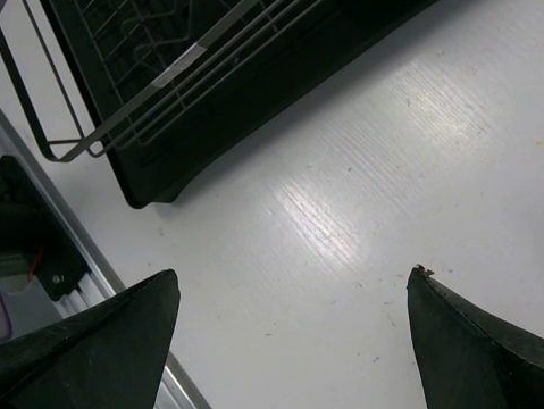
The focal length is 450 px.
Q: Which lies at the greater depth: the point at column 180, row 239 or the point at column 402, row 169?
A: the point at column 180, row 239
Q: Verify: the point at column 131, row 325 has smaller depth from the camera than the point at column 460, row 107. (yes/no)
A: yes
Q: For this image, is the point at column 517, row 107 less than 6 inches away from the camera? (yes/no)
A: no
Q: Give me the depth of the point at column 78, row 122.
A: 21.3 inches
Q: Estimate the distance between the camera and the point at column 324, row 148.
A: 16.2 inches
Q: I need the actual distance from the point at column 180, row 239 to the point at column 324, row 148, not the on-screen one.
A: 7.4 inches
